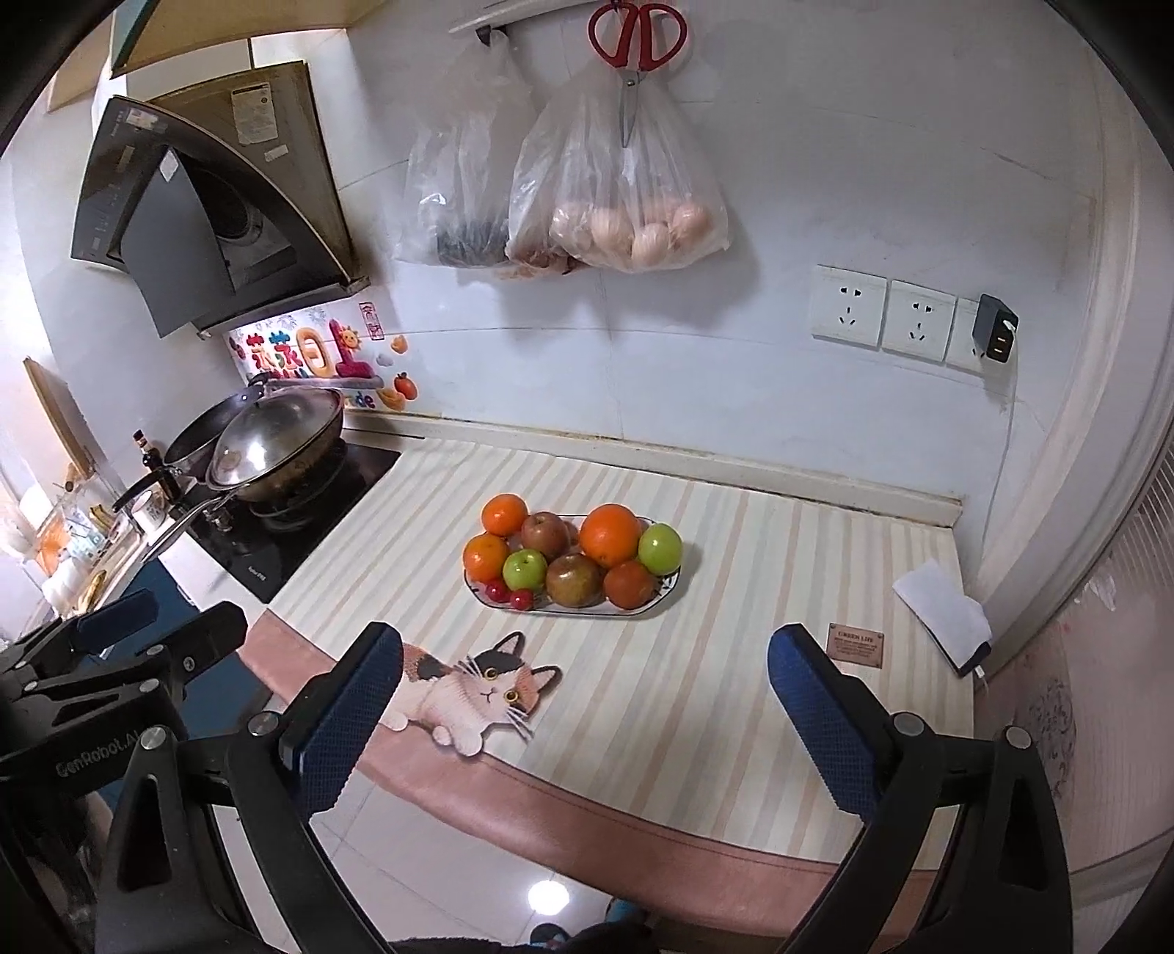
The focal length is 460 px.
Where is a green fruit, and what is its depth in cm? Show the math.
Location: (662, 548)
Edges: (656, 574), (665, 524)
Size in pixels = √((665 - 656)² + (574 - 524)²) = 51 px
Real size ≈ 5.9 cm
Depth = focal length · real size / size in pixels = 460 · 5.9 / 51 = 53.2 cm
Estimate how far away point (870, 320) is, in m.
0.415
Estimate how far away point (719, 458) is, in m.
0.645
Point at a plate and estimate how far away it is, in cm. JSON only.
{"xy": [544, 607], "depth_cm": 53.9}
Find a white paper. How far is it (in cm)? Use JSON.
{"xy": [955, 621], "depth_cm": 40.4}
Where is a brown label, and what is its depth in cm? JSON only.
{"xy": [862, 647], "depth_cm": 43.2}
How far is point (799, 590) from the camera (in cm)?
50.7
